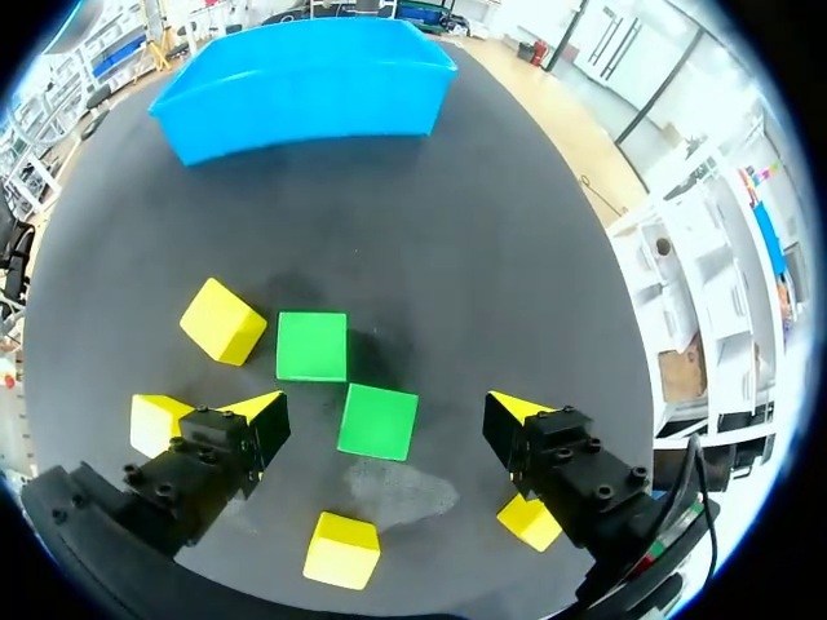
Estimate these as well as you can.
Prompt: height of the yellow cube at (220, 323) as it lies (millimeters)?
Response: It stands 29 mm high.

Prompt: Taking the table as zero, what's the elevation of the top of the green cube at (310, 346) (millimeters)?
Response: Its top is 27 mm up.

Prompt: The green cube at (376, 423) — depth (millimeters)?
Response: 104 mm from the camera.

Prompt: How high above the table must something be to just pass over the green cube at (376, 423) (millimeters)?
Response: It reaches 28 mm.

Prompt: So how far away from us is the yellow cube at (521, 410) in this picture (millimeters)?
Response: Estimated at 87 mm.

